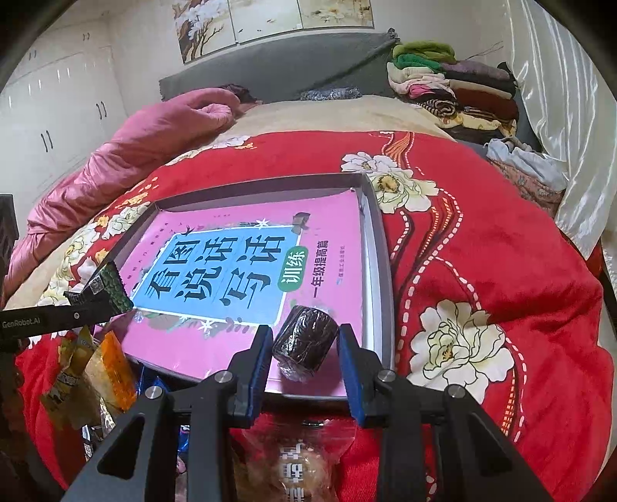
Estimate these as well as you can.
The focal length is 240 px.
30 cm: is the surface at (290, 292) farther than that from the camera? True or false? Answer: False.
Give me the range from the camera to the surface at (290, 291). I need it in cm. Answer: Roughly 17.8 cm.
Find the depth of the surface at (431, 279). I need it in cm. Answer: Roughly 15.1 cm.
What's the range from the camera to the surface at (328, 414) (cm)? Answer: Roughly 10.6 cm.
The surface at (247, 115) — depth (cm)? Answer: Roughly 114.6 cm.
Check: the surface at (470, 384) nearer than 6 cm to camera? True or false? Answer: False.
